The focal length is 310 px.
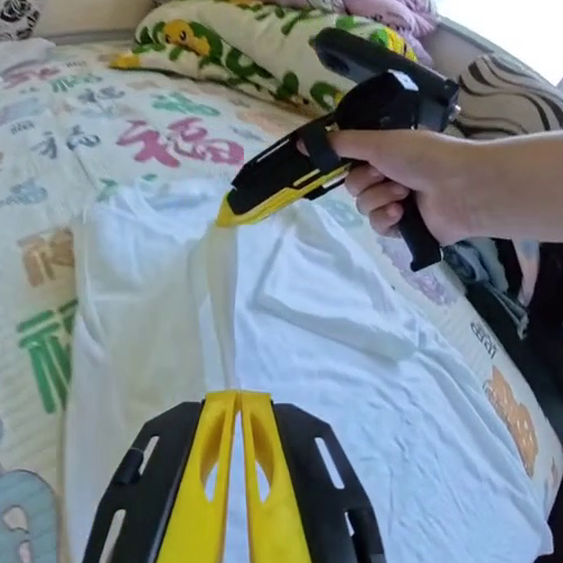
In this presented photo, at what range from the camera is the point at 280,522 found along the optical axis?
0.06m

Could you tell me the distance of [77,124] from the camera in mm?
429

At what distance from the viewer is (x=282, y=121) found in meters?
0.70

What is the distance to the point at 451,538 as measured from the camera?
0.20m

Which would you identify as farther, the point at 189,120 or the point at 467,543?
the point at 189,120

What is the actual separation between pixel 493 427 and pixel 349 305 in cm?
22.4

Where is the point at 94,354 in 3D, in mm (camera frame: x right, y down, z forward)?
(-134, 45, 197)

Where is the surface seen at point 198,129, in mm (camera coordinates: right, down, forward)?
(-128, -266, 512)

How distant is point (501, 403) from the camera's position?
13.64 inches

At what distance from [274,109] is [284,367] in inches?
28.25

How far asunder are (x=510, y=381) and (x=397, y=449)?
298 mm

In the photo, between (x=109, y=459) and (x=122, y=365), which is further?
(x=122, y=365)

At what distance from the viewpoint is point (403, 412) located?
0.861ft

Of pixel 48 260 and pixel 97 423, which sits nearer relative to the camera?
pixel 97 423

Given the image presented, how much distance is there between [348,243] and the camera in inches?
16.22

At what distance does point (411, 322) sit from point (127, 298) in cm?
30.0

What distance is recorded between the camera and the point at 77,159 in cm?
35.5
